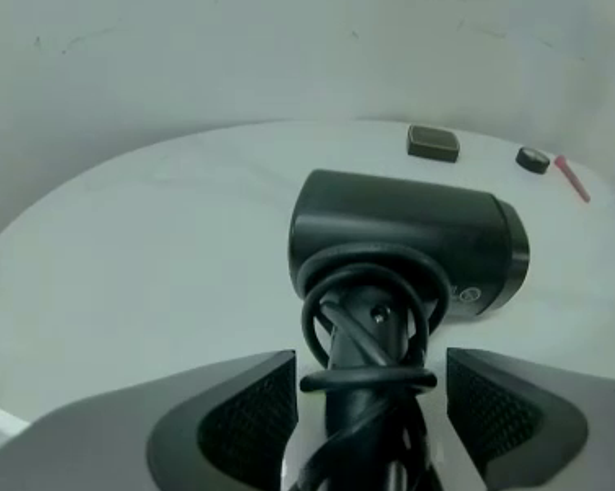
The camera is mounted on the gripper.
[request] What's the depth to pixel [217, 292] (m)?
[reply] ~0.177 m
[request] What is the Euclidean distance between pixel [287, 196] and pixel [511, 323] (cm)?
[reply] ~21.6 cm
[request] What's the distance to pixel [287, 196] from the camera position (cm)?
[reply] ~23.4 cm
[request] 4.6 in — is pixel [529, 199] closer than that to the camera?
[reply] no
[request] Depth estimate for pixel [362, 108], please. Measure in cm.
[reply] ~34.0 cm
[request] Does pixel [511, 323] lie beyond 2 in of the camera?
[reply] yes
